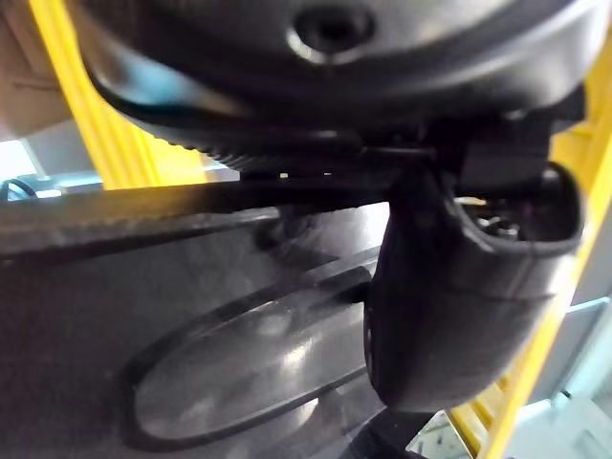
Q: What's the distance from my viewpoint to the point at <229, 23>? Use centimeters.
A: About 4.0 cm.
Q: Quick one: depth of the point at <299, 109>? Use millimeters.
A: About 48 mm.
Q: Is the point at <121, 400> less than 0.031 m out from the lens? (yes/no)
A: No.
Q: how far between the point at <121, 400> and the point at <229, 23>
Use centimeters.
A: About 8.6 cm.
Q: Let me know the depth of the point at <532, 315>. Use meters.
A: About 0.053 m.
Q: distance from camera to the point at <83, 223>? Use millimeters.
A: About 54 mm.
